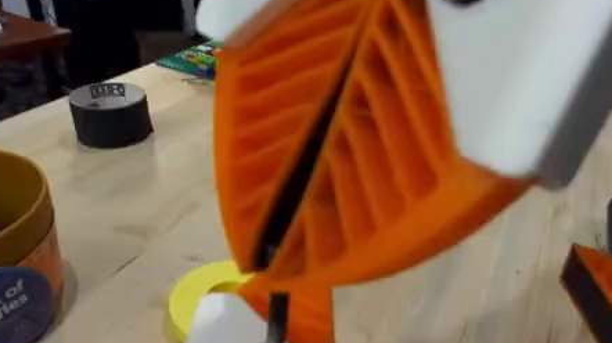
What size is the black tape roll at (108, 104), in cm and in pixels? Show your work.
True size: about 8.1 cm
Edge pixels: (73, 122), (146, 107)
Apparent size = sqrt((146 - 73)^2 + (122 - 107)^2) = 75 px
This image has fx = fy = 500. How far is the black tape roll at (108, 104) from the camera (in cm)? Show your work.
Depth = focal length * true size / apparent size = 500 * 8.1 / 75 = 54.0 cm
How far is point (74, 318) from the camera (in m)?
0.367
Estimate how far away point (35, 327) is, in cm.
33.8
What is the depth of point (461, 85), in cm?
9.6
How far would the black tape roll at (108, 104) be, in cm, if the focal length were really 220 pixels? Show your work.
Depth = focal length * true size / apparent size = 220 * 8.1 / 75 = 23.8 cm
